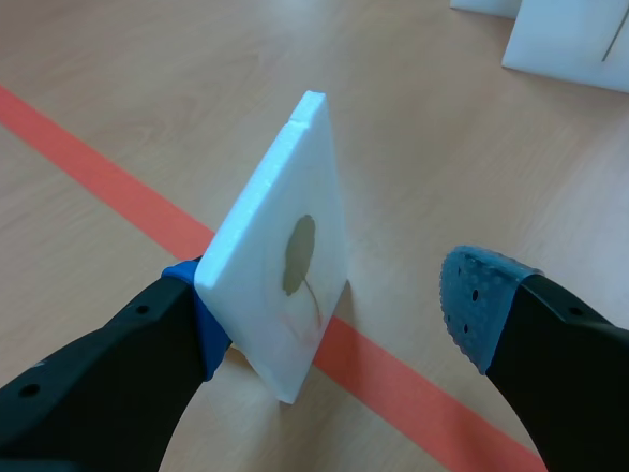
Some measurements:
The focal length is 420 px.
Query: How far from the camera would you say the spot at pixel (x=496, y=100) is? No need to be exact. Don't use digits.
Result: Twenty-three centimetres
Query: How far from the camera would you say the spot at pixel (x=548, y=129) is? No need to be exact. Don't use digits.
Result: Twenty-one centimetres
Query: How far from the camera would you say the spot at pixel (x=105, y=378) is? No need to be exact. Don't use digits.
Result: Seven centimetres
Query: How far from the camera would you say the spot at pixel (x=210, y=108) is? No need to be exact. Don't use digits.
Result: Twenty-five centimetres
